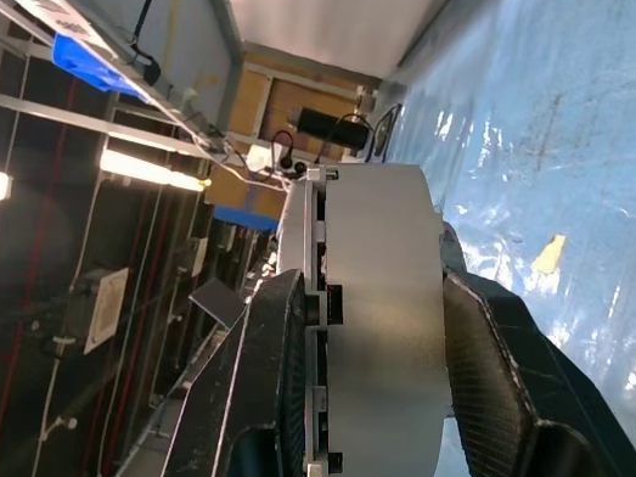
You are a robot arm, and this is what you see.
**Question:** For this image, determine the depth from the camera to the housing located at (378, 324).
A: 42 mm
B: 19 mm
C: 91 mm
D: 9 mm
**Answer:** C

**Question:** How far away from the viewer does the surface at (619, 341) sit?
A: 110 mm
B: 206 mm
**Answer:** B

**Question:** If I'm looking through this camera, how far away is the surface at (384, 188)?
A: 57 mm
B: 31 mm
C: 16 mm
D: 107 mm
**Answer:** D

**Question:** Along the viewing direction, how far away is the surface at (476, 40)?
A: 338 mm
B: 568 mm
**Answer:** B

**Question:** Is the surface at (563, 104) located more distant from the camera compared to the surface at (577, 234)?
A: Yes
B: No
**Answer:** A

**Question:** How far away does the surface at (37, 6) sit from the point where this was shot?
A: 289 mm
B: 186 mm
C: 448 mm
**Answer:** C

